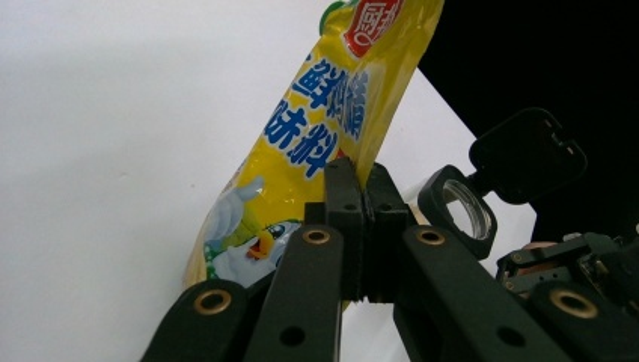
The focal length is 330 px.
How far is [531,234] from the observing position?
510 mm

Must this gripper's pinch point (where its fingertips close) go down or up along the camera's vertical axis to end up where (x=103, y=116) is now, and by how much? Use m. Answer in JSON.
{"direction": "up", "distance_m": 0.046}

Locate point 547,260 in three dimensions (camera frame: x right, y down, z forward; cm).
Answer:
(15.6, 5.4, 22.2)

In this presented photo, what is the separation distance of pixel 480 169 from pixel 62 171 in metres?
0.32

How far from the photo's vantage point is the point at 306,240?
7.4 centimetres

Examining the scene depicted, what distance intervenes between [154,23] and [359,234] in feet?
0.99

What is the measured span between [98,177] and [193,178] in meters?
0.06

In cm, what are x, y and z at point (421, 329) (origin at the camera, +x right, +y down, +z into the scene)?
(2.3, 3.3, 7.3)

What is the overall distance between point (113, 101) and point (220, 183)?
9.5 cm

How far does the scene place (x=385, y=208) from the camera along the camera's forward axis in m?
0.09

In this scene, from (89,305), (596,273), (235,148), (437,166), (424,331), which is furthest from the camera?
(437,166)

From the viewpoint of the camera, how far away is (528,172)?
0.29 meters

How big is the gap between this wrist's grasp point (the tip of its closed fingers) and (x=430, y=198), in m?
0.17

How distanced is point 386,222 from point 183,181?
0.628 ft

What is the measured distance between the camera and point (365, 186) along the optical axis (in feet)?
0.32

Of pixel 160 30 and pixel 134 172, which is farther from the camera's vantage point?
pixel 160 30

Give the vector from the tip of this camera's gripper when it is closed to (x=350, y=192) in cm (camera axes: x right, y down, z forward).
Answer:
(-0.1, 0.1, -2.0)

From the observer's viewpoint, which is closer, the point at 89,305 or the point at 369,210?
the point at 369,210

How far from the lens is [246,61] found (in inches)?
13.18

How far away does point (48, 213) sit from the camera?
181mm

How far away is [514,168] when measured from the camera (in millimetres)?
290

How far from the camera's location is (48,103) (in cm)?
20.9

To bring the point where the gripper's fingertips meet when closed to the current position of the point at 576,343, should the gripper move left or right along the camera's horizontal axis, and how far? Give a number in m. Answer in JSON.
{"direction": "right", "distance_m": 0.028}

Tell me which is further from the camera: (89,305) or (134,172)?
(134,172)

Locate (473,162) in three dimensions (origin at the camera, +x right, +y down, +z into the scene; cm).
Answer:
(14.4, -1.8, 30.5)

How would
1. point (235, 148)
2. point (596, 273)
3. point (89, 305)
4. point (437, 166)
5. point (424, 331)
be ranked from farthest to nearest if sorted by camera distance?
1. point (437, 166)
2. point (235, 148)
3. point (596, 273)
4. point (89, 305)
5. point (424, 331)
